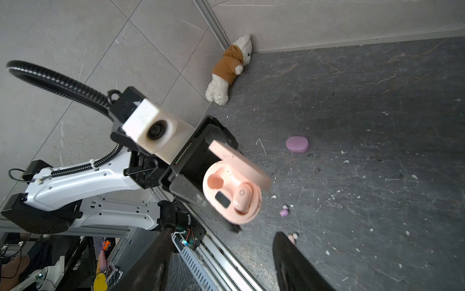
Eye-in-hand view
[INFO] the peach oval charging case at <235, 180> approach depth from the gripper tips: 5.2 centimeters
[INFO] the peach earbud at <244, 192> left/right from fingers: 1.6 centimeters right
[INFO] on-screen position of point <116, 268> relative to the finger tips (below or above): below
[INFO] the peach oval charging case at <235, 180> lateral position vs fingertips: 0.8 centimeters right
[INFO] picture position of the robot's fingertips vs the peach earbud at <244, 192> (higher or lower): lower
